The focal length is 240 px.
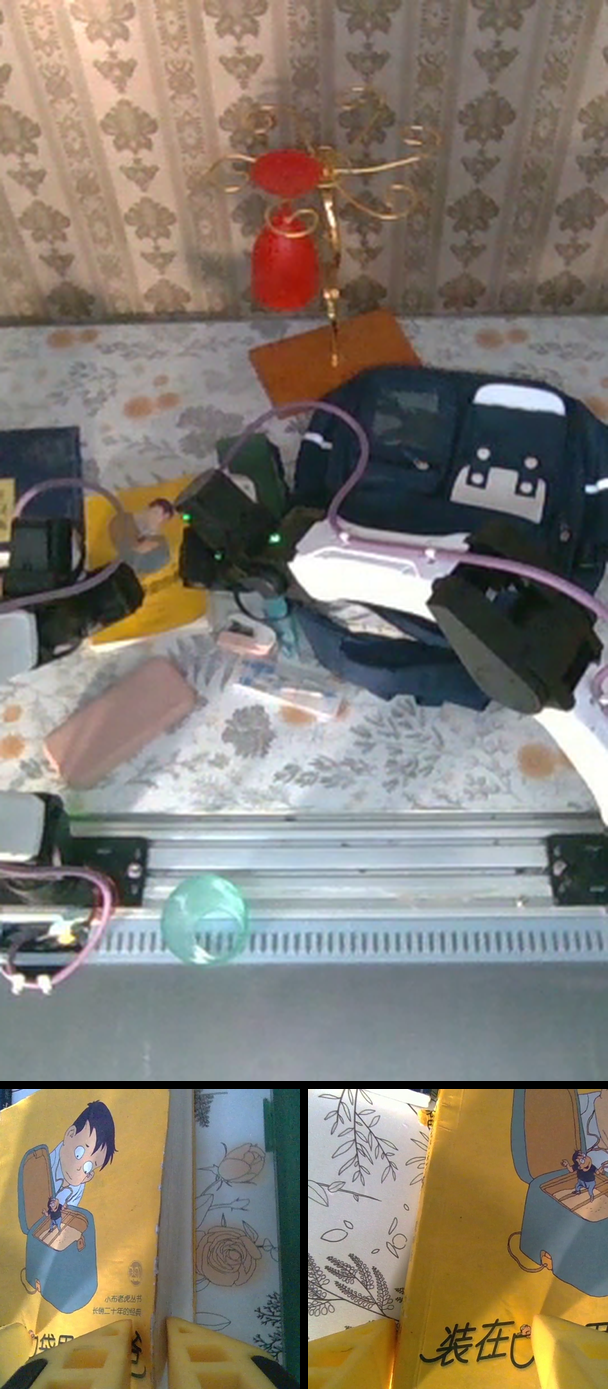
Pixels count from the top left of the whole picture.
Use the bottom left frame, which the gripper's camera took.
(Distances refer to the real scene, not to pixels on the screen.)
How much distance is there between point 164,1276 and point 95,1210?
0.154 feet

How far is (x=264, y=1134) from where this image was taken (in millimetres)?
101

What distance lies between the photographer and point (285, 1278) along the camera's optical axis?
0.095m

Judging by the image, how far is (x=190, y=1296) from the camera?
11.1cm

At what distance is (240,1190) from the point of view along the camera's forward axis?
0.343ft

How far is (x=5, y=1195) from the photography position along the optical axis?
0.151 m

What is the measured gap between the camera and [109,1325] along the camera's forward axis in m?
0.083

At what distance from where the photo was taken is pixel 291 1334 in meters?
0.093

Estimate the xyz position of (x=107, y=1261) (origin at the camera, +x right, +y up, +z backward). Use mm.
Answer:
(-19, -10, -112)

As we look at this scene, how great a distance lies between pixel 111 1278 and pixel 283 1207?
0.077m

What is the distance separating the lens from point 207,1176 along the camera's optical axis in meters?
0.112

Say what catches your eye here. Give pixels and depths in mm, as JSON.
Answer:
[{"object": "yellow picture book", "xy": [124, 1183], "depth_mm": 109}]

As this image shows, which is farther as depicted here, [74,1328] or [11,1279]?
[11,1279]

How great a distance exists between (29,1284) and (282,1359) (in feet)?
0.431

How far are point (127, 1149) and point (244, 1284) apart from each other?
78 mm

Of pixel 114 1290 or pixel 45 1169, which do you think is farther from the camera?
pixel 45 1169

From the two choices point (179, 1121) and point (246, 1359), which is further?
point (179, 1121)

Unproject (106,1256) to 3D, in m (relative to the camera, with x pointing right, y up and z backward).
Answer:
(-0.020, -0.008, -0.112)
